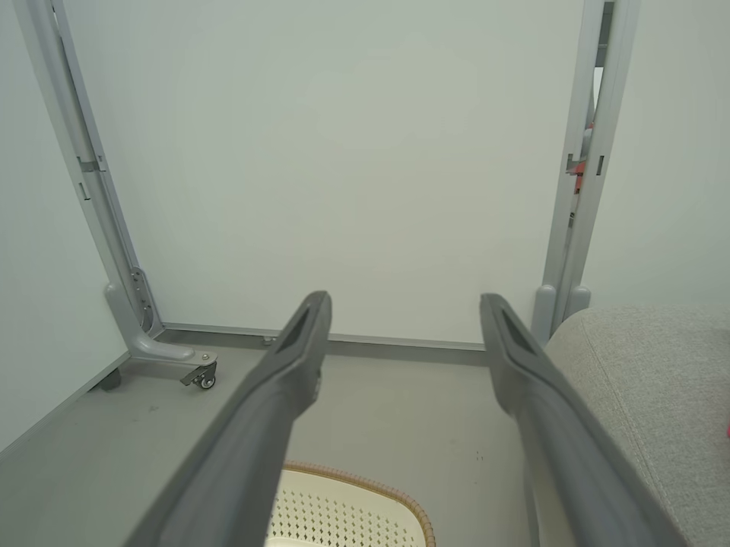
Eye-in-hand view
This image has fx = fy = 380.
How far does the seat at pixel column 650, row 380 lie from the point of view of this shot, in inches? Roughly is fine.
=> 13 in.
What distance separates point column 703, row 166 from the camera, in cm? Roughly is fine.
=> 59 cm.
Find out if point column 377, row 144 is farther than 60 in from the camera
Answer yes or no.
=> No.
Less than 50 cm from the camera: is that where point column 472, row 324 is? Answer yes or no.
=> No.
